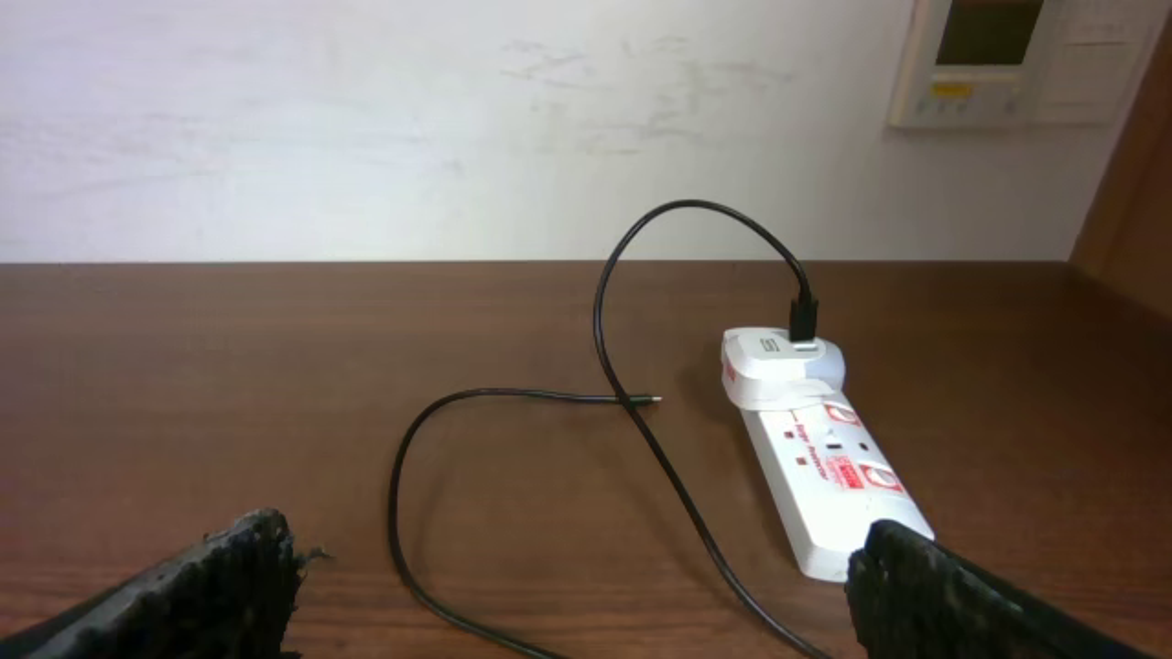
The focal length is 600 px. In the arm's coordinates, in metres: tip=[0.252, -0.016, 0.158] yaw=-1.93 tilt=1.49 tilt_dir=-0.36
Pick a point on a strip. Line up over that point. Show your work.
Strip: pixel (841, 480)
Going straight down, the gripper lands: below the image
Gap right in the image ≈ 0.138 m
Gap up in the image ≈ 0.171 m
Image right, in the arm's axes = (cos(yaw), sin(yaw)) = (cos(-1.93), sin(-1.93)) = (-0.352, -0.936)
Image up, in the arm's axes = (-sin(yaw), cos(yaw)) = (0.936, -0.352)
Move = gap right · image right + gap up · image up = 0.138 · (-0.352, -0.936) + 0.171 · (0.936, -0.352) = (0.111, -0.189) m
Goal = tip + move = (0.252, -0.016) + (0.111, -0.189) = (0.363, -0.205) m
Distance to move = √(0.111² + (-0.189)²) = 0.219 m
Lined up before moving (within 0.02 m)? 0.219 ≥ 0.02, so no
